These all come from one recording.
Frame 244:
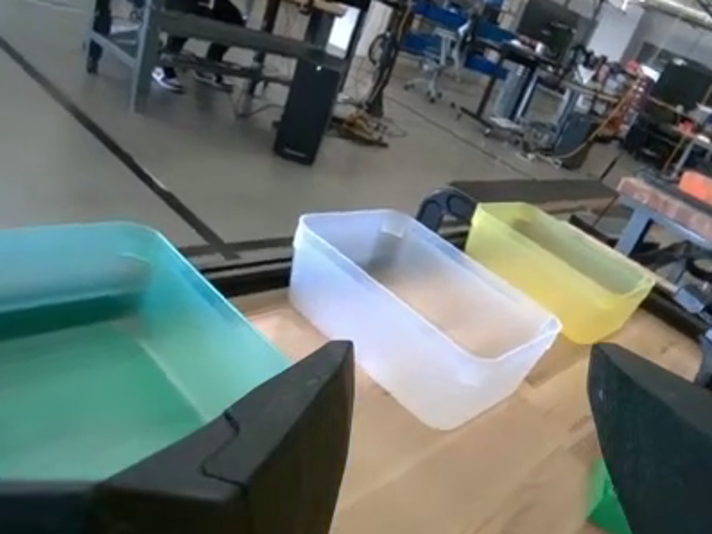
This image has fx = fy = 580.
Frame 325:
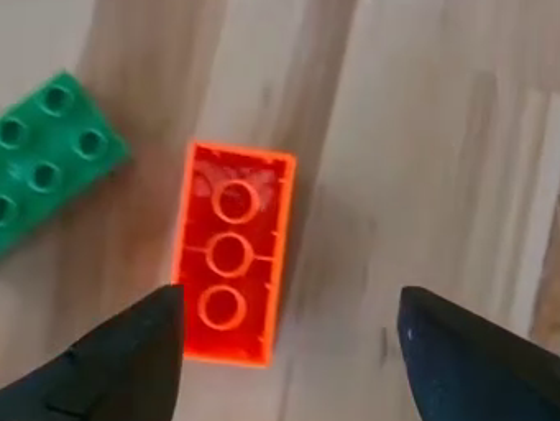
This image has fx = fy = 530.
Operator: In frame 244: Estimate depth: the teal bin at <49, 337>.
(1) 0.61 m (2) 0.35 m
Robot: 2
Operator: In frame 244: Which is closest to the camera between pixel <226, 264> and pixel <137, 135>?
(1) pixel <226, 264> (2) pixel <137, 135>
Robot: 1
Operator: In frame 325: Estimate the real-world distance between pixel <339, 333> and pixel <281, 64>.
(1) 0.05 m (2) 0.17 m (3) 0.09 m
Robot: 3
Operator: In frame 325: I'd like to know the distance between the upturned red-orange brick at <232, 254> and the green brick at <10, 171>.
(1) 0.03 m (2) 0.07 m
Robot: 2
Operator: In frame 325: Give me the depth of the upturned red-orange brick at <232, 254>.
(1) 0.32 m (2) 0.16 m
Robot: 2
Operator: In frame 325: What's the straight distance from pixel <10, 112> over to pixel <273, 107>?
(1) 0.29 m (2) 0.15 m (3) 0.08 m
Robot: 3
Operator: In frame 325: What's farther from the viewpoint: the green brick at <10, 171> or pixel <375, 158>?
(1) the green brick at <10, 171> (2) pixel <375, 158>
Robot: 2
